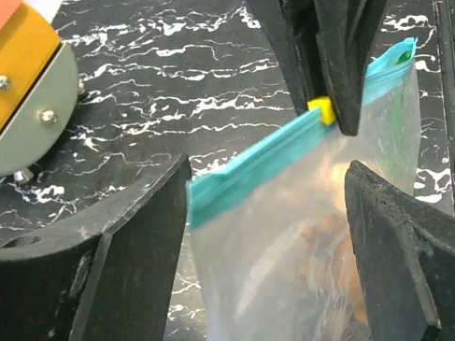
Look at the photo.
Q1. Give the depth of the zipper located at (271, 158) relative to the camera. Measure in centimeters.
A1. 13.4cm.

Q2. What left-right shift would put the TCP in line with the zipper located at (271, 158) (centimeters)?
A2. 0.2cm right.

